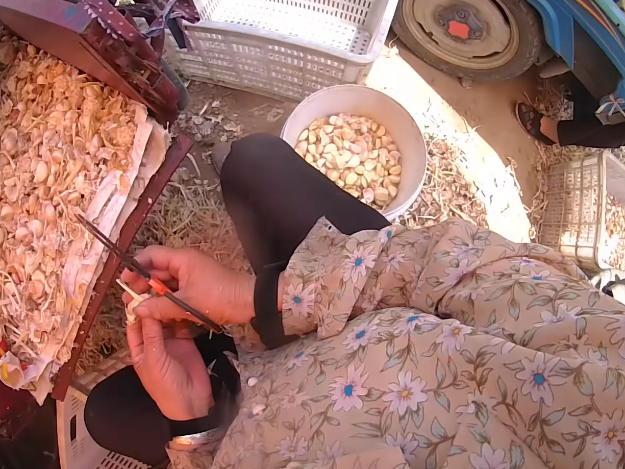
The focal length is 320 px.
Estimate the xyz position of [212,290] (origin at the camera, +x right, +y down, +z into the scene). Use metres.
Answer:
(-0.088, 0.049, 0.264)

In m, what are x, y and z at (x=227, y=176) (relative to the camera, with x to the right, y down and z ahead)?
(-0.107, -0.075, 0.384)

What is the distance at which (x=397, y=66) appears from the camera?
84.3 centimetres

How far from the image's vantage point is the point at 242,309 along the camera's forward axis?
0.890 feet

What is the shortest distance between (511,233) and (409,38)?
2.310ft

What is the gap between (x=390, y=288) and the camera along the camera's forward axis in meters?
0.258

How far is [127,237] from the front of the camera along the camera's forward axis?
0.376 meters

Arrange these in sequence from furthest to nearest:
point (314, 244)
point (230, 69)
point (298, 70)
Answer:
point (230, 69) → point (298, 70) → point (314, 244)

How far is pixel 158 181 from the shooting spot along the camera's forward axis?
37.5 cm

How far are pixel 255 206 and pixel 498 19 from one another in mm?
804

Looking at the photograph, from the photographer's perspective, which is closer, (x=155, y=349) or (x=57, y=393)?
(x=155, y=349)

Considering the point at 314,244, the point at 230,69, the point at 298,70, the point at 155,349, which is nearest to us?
the point at 155,349

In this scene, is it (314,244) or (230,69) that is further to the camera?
(230,69)

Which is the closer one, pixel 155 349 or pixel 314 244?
pixel 155 349

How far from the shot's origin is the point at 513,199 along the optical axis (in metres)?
0.882

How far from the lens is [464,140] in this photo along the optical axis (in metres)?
0.834

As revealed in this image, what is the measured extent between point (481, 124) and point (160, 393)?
1.073 meters

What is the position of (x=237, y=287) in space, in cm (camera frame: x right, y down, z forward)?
(-6.7, 4.7, 27.2)

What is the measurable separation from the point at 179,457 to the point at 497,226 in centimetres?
97.9

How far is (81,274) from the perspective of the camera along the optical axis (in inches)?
13.52

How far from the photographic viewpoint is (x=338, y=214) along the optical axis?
37.6 centimetres

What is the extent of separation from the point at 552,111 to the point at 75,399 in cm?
176.9

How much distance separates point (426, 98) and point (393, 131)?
35.4cm
